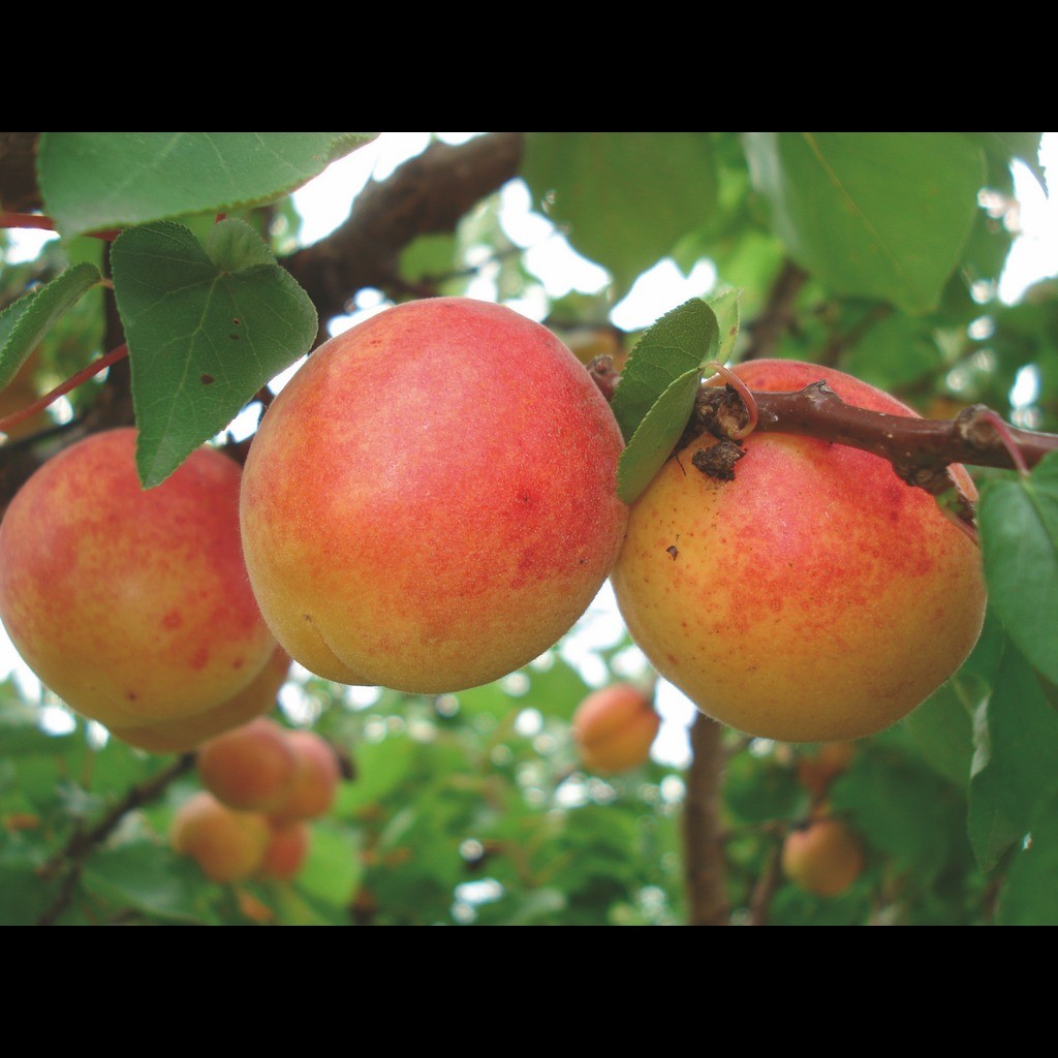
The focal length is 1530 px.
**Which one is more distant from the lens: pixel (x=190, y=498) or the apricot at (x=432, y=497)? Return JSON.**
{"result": "pixel (x=190, y=498)"}

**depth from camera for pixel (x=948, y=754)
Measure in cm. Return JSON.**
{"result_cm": 22.9}

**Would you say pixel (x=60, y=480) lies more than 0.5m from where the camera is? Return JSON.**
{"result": false}

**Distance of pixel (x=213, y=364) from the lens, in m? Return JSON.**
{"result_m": 0.192}

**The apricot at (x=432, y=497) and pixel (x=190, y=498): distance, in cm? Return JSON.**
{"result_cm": 4.6}

